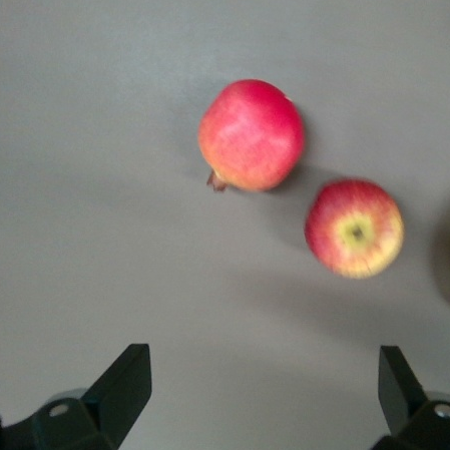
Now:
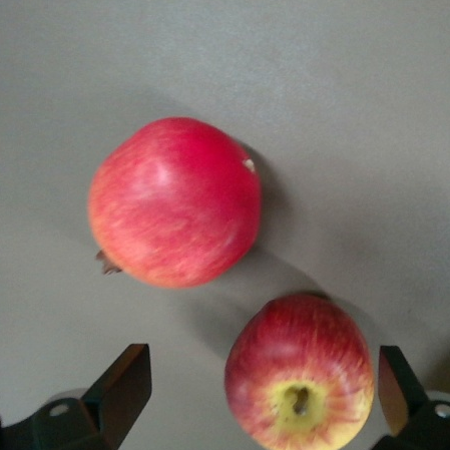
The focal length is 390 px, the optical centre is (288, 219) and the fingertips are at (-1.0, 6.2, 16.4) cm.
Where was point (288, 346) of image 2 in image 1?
[342, 198]
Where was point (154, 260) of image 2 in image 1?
[250, 164]
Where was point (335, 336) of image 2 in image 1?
[369, 188]
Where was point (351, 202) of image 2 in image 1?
[356, 115]
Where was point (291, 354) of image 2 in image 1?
[345, 202]
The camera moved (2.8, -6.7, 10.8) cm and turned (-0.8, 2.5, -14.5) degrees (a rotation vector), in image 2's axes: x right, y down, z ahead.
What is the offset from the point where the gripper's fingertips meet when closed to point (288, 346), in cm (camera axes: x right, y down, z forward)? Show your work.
Same point in image 1: (342, 198)
Lens distortion: small
With the camera's turn undone = (342, 198) rotated by (0.8, -2.5, 14.5) degrees = (329, 205)
Parallax in y = 205 − 346 = -141 px
Pixels from centre = 205 − 219 = -14 px
Depth = (focal length × move down − pixels from centre × move ahead) / parallax = (390 × (-6.7) − (-14) × 10.8) / (-141) = (-2613 − (-151.2)) / (-141) = -2461.8 / (-141) = 17.5 cm
Right of the camera = (x − centre x) × depth / focal length = (288 − 288) × 17.5 / 390 = 0.0 cm
Down from the camera = (y − centre y) × depth / focal length = (346 − 219) × 17.5 / 390 = 5.7 cm
From the fingertips = (right, down, depth) − fingertips = (0.0, 5.7, 17.5) − (-1.0, 6.2, 16.4) = (1.0, -0.5, 1.1) cm
Is that point where the fingertips would close? maybe
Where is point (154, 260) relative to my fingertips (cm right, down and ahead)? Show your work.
Same point in image 1: (250, 164)
Lens distortion: small
With the camera's turn undone = (250, 164) rotated by (0.8, -2.5, 14.5) degrees = (249, 148)
Parallax in y = 148 − 260 = -112 px
Pixels from centre = 148 − 219 = -71 px
Depth = (focal length × move down − pixels from centre × move ahead) / parallax = (390 × (-6.7) − (-71) × 10.8) / (-112) = (-2613 − (-766.8)) / (-112) = -1846.2 / (-112) = 16.5 cm
Right of the camera = (x − centre x) × depth / focal length = (154 − 288) × 16.5 / 390 = -5.7 cm
Down from the camera = (y − centre y) × depth / focal length = (260 − 219) × 16.5 / 390 = 1.7 cm
From the fingertips = (right, down, depth) − fingertips = (-5.7, 1.7, 16.5) − (-1.0, 6.2, 16.4) = (-4.7, -4.5, 0.1) cm
Is that point where the fingertips would close? no
